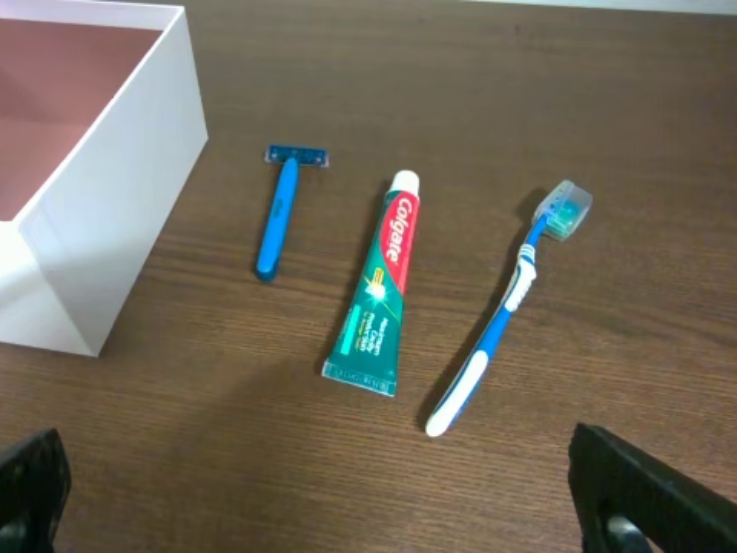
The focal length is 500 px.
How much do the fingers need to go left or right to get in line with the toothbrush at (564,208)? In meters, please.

My estimate is 0.153 meters right.

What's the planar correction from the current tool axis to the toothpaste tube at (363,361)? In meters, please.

It's 0.026 meters right and 0.064 meters down.

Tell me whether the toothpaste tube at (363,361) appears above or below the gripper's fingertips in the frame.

The toothpaste tube at (363,361) appears above the gripper's fingertips in the frame.

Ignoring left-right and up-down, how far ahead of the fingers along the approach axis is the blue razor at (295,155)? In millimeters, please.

The blue razor at (295,155): 271 millimeters.

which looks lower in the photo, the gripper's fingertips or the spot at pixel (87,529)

The spot at pixel (87,529) is lower in the photo.

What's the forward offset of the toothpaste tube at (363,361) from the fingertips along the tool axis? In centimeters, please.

Something like 12.5 centimeters.

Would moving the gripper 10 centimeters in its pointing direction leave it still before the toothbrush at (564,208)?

Yes

